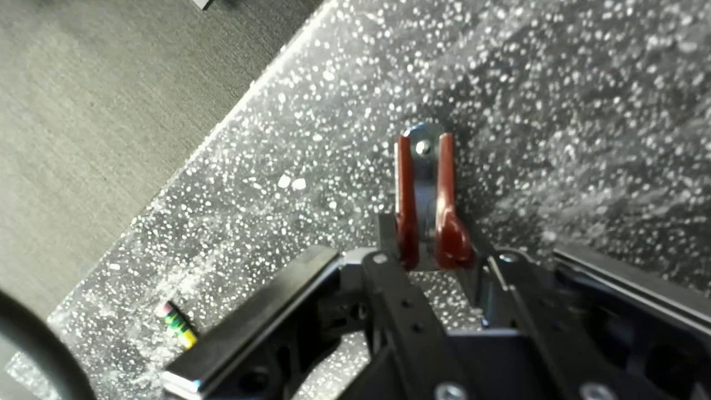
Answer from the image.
how far away is pixel column 43, row 188 from the camera in this shot
Looks like 129.5 centimetres.
Could you tell me how far apart the dark red staple remover located at column 446, row 178 and pixel column 50, row 93 really are?
approx 139.3 centimetres
How far from the camera would you say the dark red staple remover located at column 446, row 178 is?
Estimated at 15.5 centimetres.
